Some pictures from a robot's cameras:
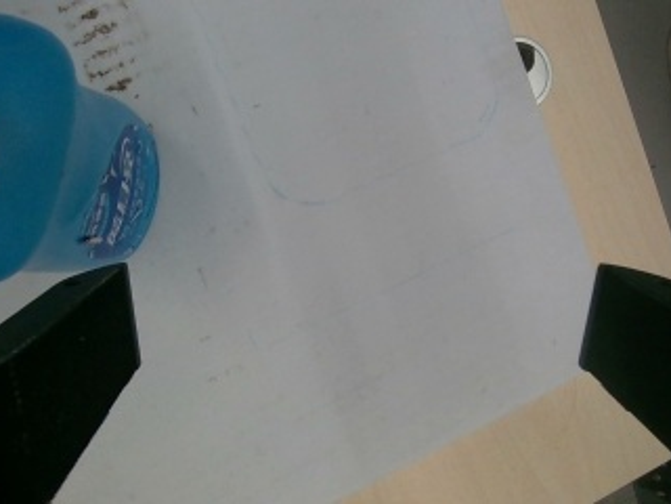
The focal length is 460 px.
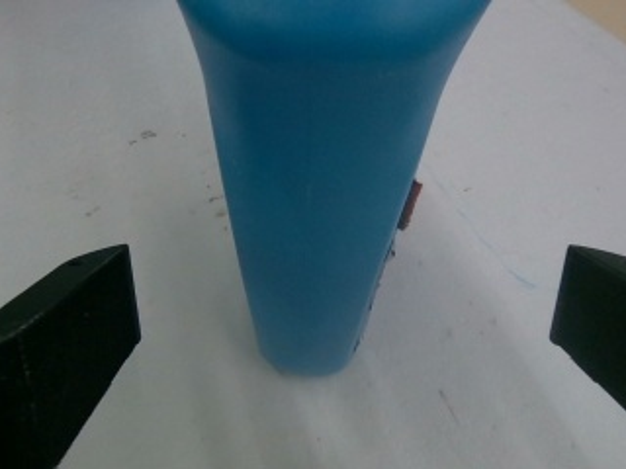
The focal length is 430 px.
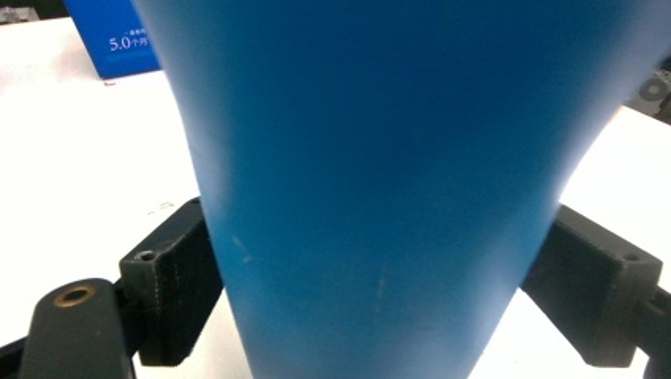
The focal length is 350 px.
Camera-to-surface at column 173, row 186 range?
22.1 cm, roughly.
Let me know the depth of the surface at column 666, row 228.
20.7 cm or so.
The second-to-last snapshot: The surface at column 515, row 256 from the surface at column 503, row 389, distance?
It comes to 6.8 cm.
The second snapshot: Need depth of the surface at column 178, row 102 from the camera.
About 26.7 cm from the camera.
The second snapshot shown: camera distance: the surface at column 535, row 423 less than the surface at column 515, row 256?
Yes
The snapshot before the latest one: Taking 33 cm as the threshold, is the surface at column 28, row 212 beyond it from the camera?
No
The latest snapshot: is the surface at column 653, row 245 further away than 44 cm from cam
No
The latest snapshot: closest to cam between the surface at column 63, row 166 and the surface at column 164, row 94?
It's the surface at column 63, row 166.
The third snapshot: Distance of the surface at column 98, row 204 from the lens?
It's roughly 20.9 cm from the lens.
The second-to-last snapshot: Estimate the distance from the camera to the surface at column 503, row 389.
The surface at column 503, row 389 sits about 18.1 cm away.
